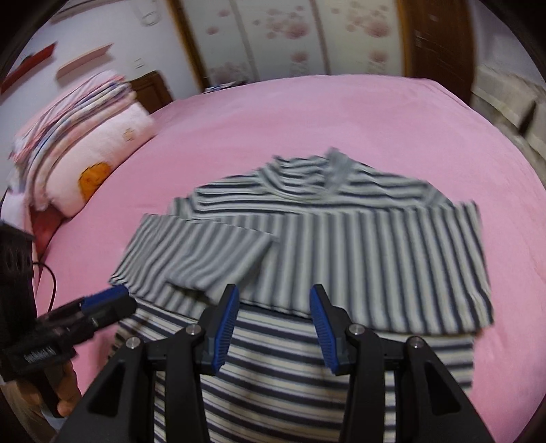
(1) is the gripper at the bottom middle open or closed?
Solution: it's open
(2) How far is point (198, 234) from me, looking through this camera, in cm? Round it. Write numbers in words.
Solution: Twenty-eight centimetres.
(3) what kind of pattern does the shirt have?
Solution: it has dark and light stripes.
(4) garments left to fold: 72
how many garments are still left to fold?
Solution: 72 garments
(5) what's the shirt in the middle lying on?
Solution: the shirt is lying on a bed with a pink sheet.
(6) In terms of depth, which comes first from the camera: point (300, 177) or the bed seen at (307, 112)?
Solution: Point (300, 177).
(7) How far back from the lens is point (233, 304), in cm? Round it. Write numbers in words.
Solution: Eleven centimetres.
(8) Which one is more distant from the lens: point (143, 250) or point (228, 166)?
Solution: Point (228, 166).
